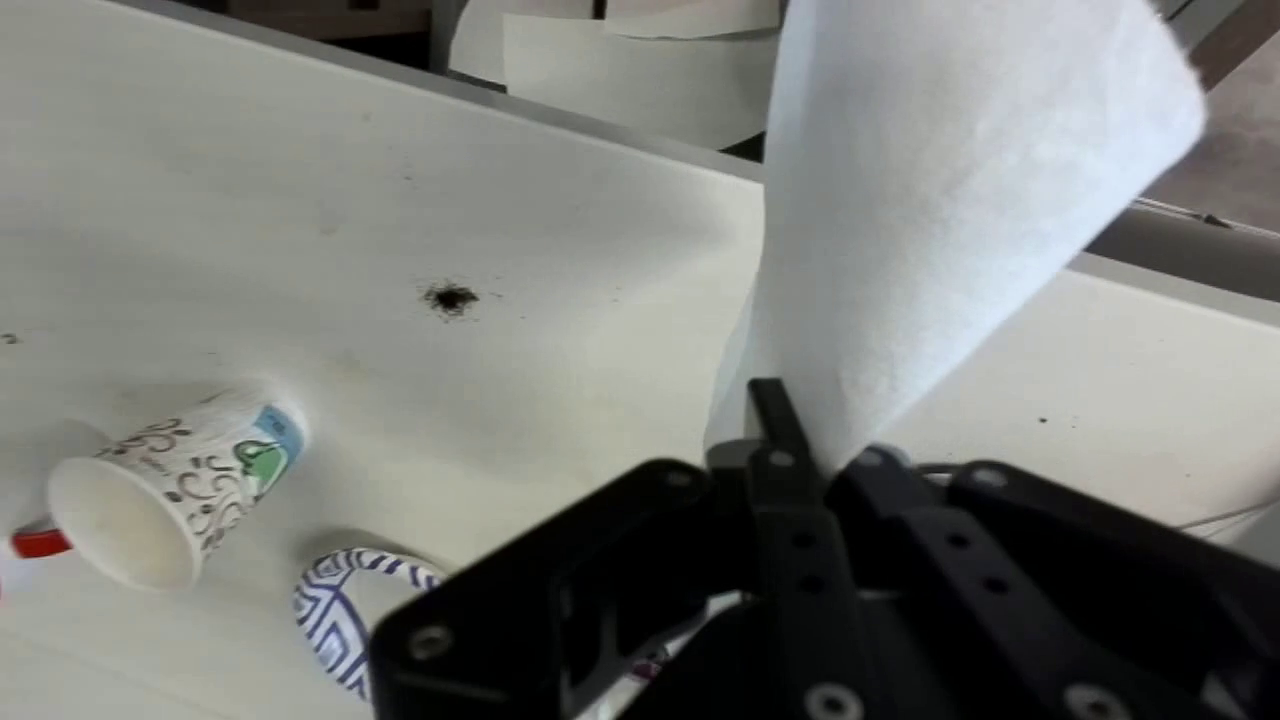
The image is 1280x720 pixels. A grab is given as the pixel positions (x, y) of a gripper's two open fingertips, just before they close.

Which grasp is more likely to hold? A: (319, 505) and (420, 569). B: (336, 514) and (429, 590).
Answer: B

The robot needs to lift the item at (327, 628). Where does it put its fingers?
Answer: [[308, 548], [367, 592]]

